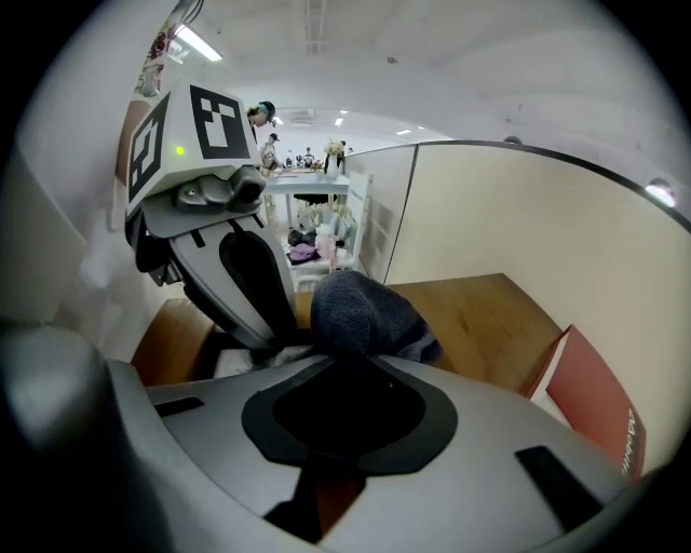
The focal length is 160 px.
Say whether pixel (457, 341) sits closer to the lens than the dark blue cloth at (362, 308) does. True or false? False.
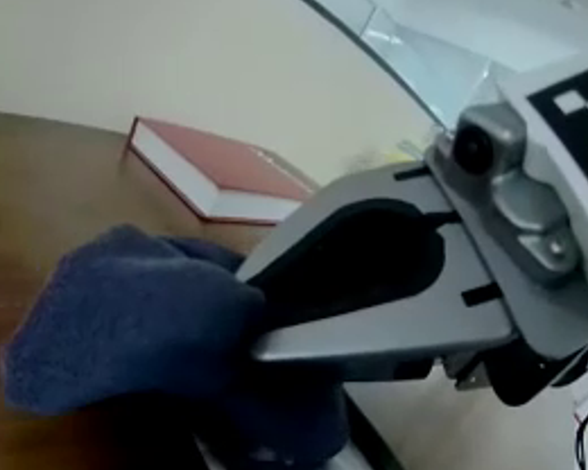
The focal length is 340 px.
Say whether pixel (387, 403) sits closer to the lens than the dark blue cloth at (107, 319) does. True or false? False.
